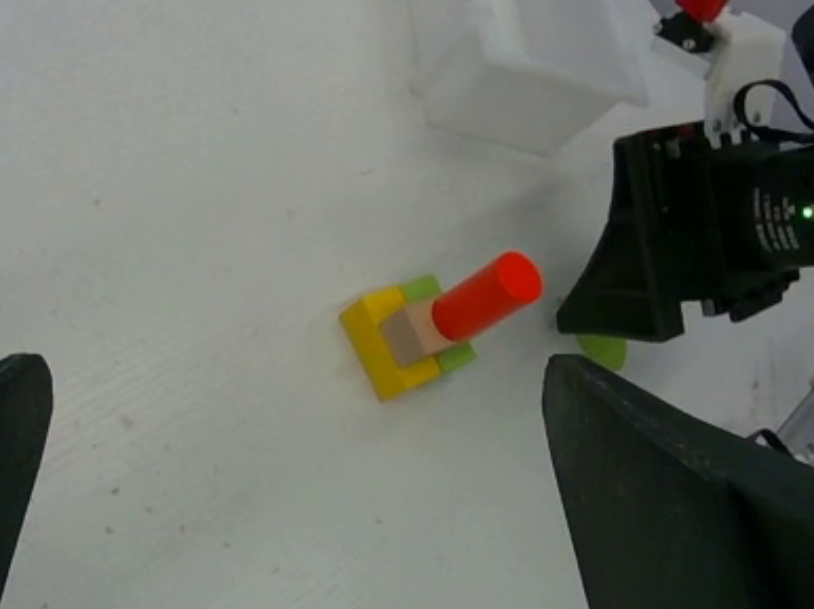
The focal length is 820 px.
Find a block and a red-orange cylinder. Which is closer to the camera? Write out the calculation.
Block: pixel (359, 321), depth ≈ 40.6 cm
Red-orange cylinder: pixel (511, 281), depth ≈ 34.7 cm
Compare the depths: 34.7 < 40.6
Closer to the camera: red-orange cylinder
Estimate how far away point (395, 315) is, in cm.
38.9
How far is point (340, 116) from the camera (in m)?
0.481
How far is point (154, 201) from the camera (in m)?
0.397
